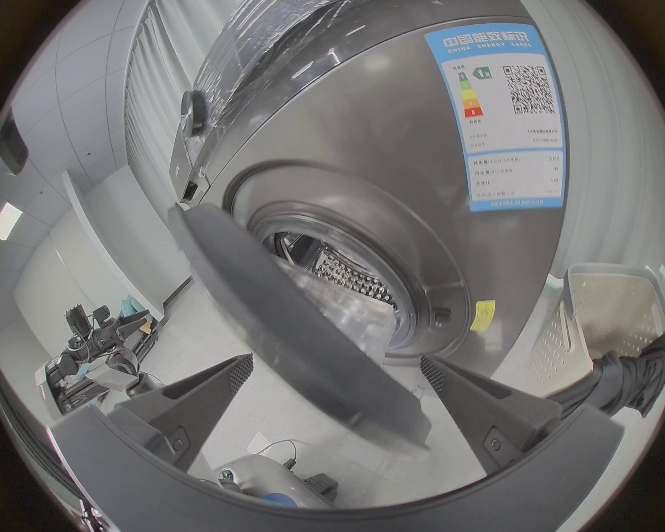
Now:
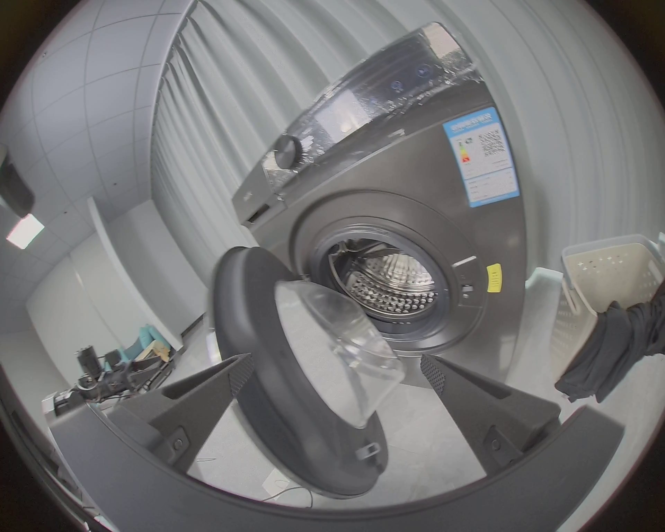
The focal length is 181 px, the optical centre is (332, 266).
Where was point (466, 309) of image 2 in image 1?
[436, 336]
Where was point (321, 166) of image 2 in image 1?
[230, 128]
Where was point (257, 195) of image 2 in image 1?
[182, 170]
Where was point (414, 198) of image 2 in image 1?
[364, 179]
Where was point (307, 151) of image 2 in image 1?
[210, 109]
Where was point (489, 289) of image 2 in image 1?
[473, 327]
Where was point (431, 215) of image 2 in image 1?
[395, 212]
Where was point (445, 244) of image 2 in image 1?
[417, 258]
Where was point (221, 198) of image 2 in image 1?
hidden
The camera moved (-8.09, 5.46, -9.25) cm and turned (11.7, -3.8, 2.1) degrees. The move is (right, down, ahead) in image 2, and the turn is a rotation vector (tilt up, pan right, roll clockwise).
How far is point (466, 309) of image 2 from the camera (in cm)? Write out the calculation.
Match in image 1: (436, 336)
Lens distortion: too large to triangulate
Depth: about 27.9 cm
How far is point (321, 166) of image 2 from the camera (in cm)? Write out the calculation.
Match in image 1: (230, 128)
Lens distortion: too large to triangulate
Depth: about 26.3 cm
